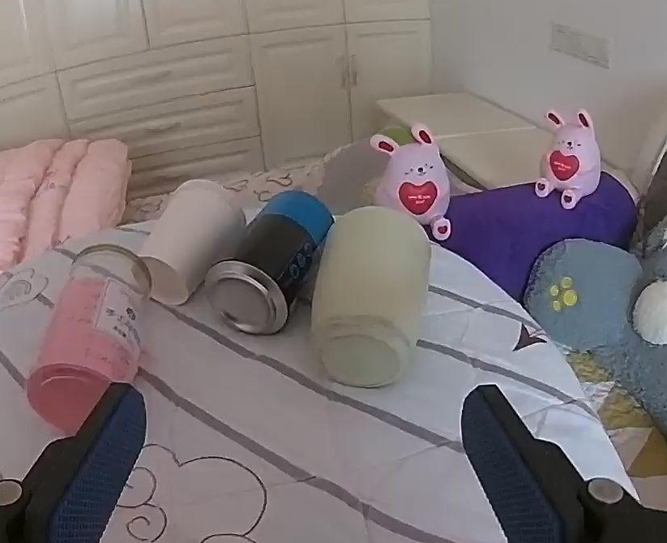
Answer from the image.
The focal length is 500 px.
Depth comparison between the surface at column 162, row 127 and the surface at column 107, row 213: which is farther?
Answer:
The surface at column 162, row 127.
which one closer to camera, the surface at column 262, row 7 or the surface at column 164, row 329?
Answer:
The surface at column 164, row 329.
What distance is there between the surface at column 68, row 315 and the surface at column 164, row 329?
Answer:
90 millimeters.
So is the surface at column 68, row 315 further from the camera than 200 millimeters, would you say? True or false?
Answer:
True.
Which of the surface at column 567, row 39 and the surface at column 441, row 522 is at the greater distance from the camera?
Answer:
The surface at column 567, row 39.
